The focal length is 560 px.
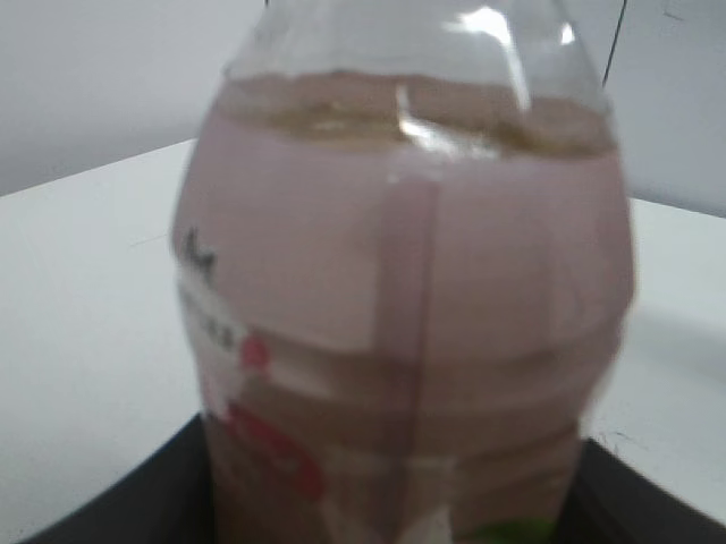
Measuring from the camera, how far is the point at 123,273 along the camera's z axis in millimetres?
345

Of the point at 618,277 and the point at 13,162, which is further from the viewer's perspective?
the point at 13,162

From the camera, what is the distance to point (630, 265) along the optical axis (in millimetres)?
378

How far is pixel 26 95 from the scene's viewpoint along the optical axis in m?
0.478

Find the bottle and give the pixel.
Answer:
(408, 296)

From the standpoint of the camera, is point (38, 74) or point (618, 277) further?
point (38, 74)

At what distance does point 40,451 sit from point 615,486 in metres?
0.225

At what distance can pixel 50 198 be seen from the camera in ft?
1.403

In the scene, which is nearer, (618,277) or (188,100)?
(618,277)

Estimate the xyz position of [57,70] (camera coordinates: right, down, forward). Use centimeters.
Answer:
(-26.5, -15.8, 48.8)

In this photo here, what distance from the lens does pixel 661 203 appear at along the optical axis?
1.568 ft

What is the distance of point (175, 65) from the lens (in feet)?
1.866

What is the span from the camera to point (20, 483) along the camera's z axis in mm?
210

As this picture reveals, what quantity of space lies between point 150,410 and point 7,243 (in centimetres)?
19.6

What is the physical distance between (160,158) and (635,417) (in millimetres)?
440

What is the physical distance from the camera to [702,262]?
0.392 metres

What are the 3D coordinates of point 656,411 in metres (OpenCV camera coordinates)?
(0.136, 0.074, 0.261)

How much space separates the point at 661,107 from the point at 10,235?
19.17 inches
